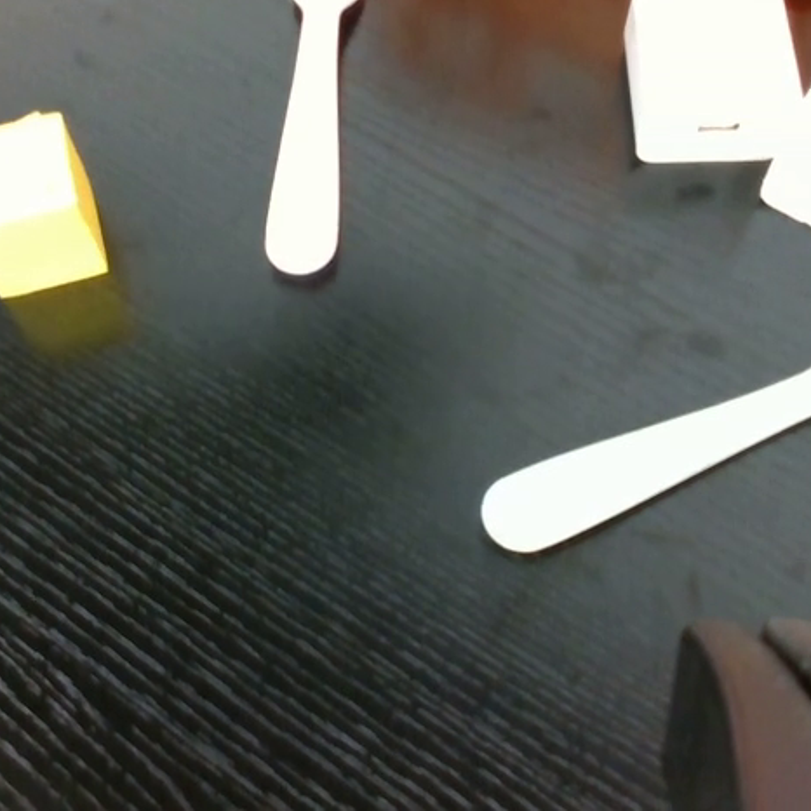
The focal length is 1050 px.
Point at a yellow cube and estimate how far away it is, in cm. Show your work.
Pixel: (25, 206)
Opposite edges: (2, 125), (44, 288)
Apparent size = sqrt((44 - 2)**2 + (288 - 125)**2) = 168 px
Physical size ~ 5.1 cm
Depth = focal length * physical size / apparent size = 1050 * 5.1 / 168 = 31.9 cm
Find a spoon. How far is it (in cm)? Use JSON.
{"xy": [550, 502], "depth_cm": 29.3}
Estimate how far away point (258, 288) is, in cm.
33.6
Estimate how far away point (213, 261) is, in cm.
34.1
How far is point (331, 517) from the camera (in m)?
0.299
